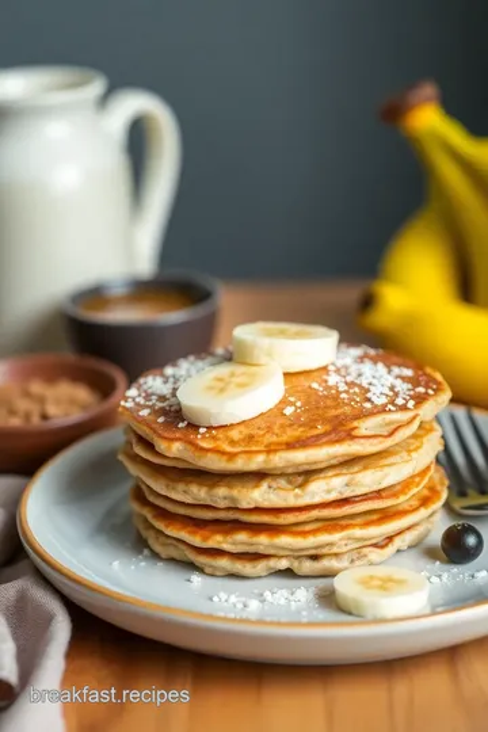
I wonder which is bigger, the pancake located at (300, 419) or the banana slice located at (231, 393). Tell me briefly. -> In real life, the pancake.
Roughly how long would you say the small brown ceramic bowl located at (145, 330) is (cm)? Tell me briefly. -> I'd guess 6.7 cm.
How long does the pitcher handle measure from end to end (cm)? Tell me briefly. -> About 8.9 cm.
